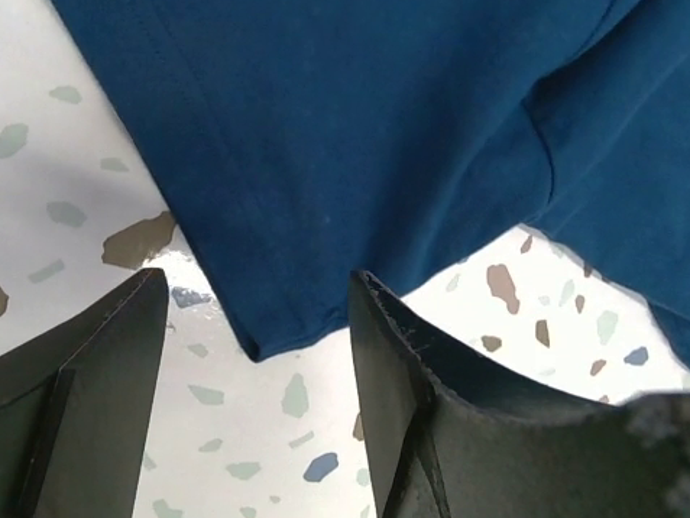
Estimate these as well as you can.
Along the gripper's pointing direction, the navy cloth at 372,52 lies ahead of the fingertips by 80 mm.
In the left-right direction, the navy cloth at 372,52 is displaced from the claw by 38 mm to the right.
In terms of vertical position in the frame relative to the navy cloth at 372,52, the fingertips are further down.
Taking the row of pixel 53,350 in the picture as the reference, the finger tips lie above it.
